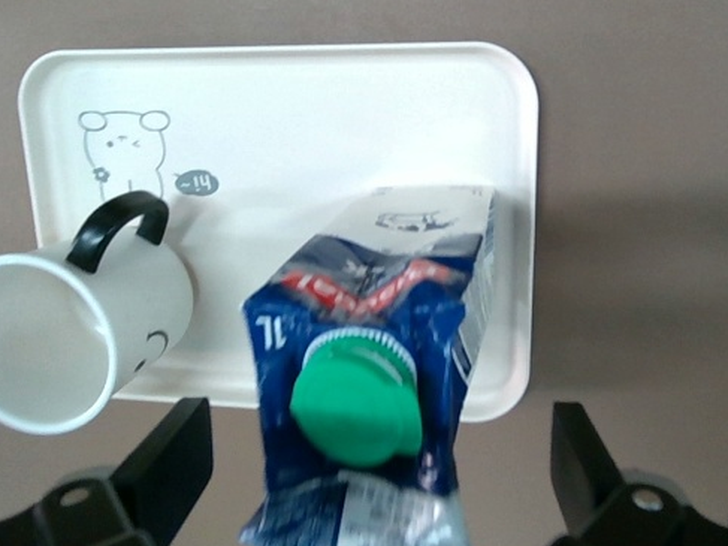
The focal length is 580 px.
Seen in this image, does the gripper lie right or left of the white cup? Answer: Right
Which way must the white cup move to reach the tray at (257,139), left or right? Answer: Right
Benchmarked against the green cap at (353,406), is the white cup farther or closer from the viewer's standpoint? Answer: Farther
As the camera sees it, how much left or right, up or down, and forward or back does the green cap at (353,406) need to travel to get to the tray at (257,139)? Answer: 8.3 centimetres left, 9.0 centimetres up, 20.3 centimetres forward
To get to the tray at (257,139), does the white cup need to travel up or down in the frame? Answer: Up
